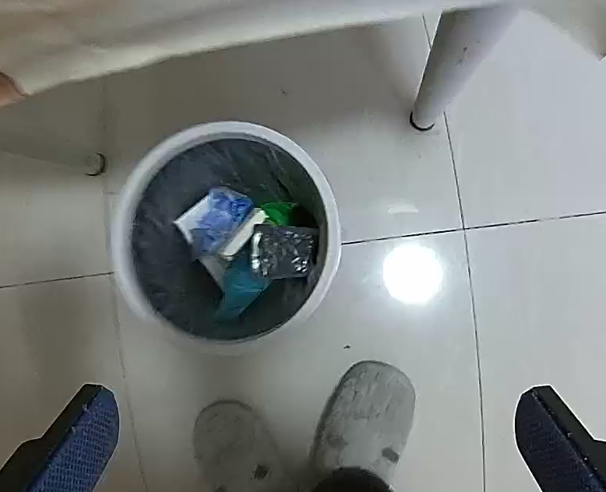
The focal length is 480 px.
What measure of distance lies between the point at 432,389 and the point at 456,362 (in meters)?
0.058

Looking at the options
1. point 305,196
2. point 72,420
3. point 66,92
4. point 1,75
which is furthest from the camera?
point 66,92

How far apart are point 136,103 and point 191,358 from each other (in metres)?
0.464

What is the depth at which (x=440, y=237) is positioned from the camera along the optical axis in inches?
29.60

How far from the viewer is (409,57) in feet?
2.547

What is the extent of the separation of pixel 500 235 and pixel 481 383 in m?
0.246

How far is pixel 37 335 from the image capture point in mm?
801

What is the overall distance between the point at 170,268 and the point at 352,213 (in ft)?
1.014

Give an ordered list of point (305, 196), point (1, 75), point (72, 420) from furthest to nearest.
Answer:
point (305, 196) → point (1, 75) → point (72, 420)

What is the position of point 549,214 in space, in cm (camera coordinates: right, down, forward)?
(42.3, -5.5, 74.6)

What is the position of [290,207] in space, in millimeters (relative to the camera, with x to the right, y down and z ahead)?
(-16, -51, 640)

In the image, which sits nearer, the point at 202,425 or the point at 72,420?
the point at 72,420

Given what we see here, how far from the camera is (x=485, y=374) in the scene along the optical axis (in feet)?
2.382

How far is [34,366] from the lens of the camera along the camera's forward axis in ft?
2.615

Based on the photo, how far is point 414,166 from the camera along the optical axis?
771 millimetres

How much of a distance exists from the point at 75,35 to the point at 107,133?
59.5 centimetres

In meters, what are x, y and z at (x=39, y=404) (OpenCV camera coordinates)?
(-0.510, 0.304, 0.789)

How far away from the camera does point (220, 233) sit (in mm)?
623

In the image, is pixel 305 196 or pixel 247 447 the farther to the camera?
pixel 247 447

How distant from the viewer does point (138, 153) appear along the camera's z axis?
806mm

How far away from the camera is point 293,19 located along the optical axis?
290 millimetres

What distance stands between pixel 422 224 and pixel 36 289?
712mm
